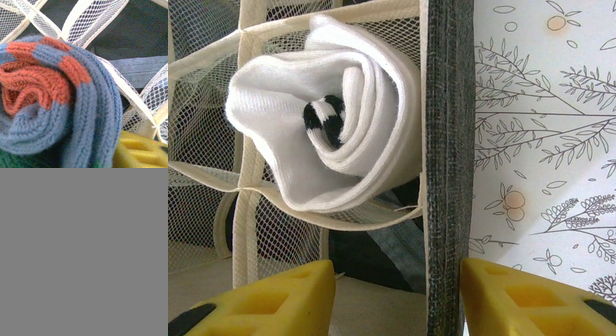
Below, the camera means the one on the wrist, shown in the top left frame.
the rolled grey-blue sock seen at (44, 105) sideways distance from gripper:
12 millimetres to the left.
